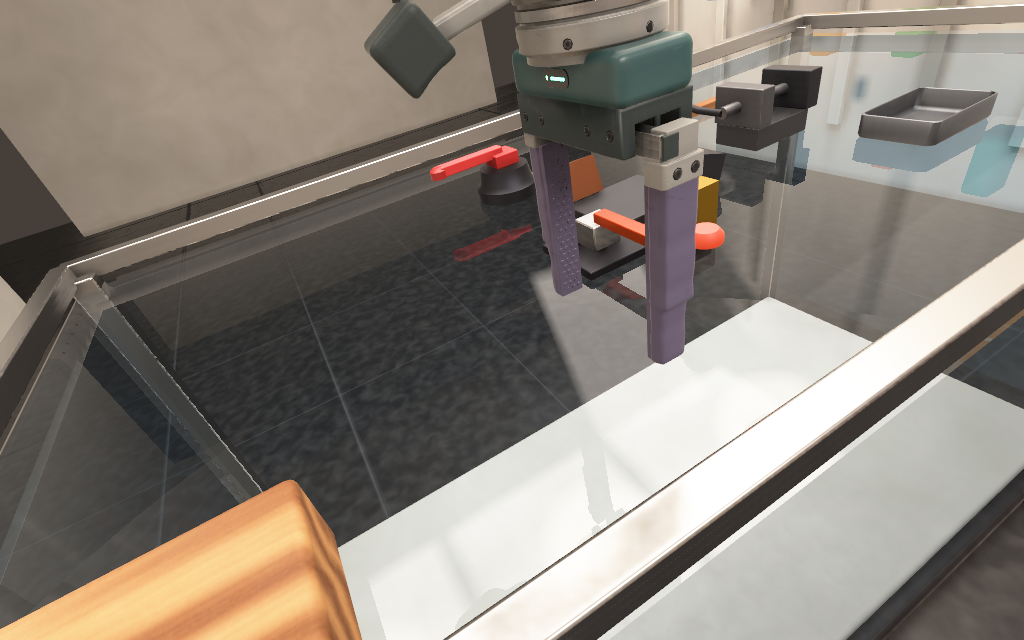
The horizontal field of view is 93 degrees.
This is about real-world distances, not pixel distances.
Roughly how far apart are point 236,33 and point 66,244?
2.28 meters

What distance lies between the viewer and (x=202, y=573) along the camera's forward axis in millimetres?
228

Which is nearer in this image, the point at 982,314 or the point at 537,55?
the point at 537,55

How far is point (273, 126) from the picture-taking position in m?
4.50

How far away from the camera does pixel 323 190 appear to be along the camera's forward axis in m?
0.83

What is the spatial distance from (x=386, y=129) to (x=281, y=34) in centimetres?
117.0

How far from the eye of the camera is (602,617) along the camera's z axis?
21.0cm

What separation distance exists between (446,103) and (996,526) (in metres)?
5.26

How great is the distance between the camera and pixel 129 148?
407.2cm

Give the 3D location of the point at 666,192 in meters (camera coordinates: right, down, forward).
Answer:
(0.063, -0.052, 0.197)

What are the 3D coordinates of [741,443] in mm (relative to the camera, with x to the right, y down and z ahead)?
(119, 64, 252)

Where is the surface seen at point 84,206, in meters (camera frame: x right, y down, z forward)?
(-3.591, -0.953, 4.092)

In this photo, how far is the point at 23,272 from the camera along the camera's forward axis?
3701 mm

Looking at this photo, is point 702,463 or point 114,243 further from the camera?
point 114,243

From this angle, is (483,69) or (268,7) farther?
(483,69)

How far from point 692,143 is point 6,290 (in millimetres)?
3705

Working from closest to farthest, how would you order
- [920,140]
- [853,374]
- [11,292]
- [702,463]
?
[702,463]
[853,374]
[920,140]
[11,292]

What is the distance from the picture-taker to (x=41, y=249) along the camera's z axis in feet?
13.52

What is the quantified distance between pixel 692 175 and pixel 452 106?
5537 mm

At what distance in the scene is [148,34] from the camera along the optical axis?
3831mm

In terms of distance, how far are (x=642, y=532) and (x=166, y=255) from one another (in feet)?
13.29

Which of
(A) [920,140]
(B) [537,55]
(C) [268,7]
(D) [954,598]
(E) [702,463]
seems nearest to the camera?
(B) [537,55]

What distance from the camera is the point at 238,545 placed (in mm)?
237
